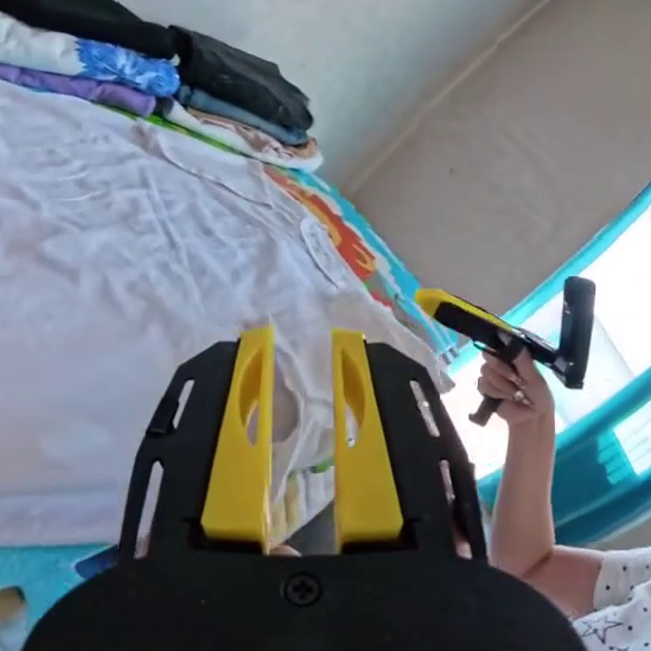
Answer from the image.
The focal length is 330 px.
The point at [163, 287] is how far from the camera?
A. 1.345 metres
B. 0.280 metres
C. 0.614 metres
B. 0.280 metres
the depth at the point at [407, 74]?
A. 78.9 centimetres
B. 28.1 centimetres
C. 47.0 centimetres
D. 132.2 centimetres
D. 132.2 centimetres
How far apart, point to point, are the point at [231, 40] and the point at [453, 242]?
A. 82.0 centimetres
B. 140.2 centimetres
B. 140.2 centimetres
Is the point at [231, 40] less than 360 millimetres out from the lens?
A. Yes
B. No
B. No
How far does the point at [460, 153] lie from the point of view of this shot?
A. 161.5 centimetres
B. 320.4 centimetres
A. 161.5 centimetres
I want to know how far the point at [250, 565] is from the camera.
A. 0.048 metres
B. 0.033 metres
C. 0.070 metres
A. 0.048 metres
